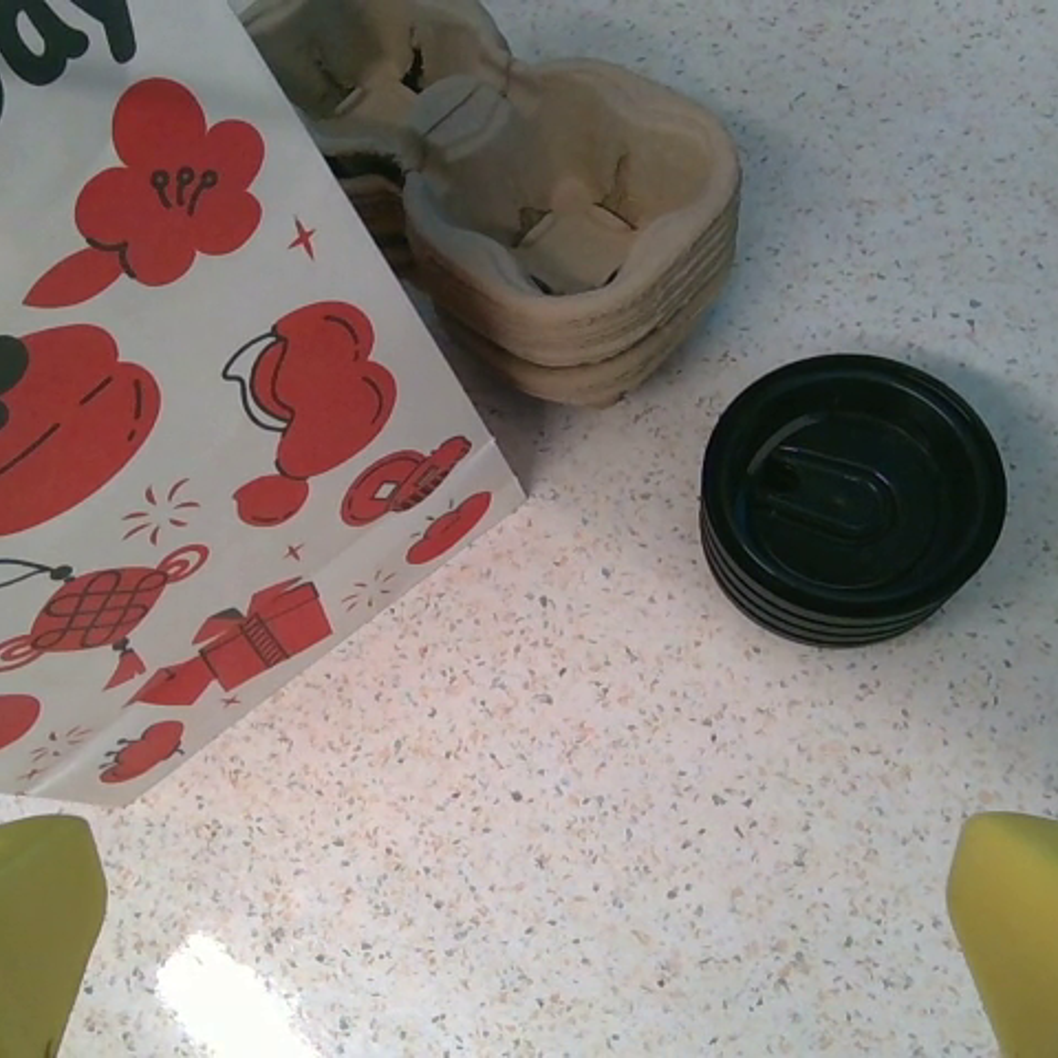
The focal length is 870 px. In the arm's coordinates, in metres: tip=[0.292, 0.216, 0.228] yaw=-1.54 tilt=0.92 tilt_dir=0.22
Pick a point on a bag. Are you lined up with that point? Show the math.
Bag: at (142, 435)
Going straight down, the gripper lands at: (677, 912)
Error right in the picture ≈ -0.107 m
Error up in the picture ≈ 0.103 m
Picture right, in the arm's axes = (cos(yaw), sin(yaw)) = (cos(-1.54), sin(-1.54)) = (0.031, -1.000)
Picture up, in the arm's axes = (-sin(yaw), cos(yaw)) = (1.000, 0.031)
Move = error right × picture right + error up × picture up = -0.107 × (0.031, -1.000) + 0.103 × (1.000, 0.031) = (0.100, 0.110) m
New position = tip + move = (0.292, 0.216) + (0.100, 0.110) = (0.392, 0.326) m
Length of the move = √(0.100² + 0.110²) = 0.149 m
Lined up (within 0.02 m)? 0.149 ≥ 0.02, so no
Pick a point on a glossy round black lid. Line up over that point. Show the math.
Glossy round black lid: at (851, 472)
Going straight down, the gripper lands at: (677, 912)
Error right in the picture ≈ 0.071 m
Error up in the picture ≈ 0.132 m
Picture right, in the arm's axes = (cos(yaw), sin(yaw)) = (cos(-1.54), sin(-1.54)) = (0.031, -1.000)
Picture up, in the arm's axes = (-sin(yaw), cos(yaw)) = (1.000, 0.031)
Move = error right × picture right + error up × picture up = 0.071 × (0.031, -1.000) + 0.132 × (1.000, 0.031) = (0.134, -0.067) m
New position = tip + move = (0.292, 0.216) + (0.134, -0.067) = (0.426, 0.149) m
Length of the move = √(0.134² + (-0.067)²) = 0.150 m
Lined up to begin with (within 0.02 m)? 0.150 ≥ 0.02, so no
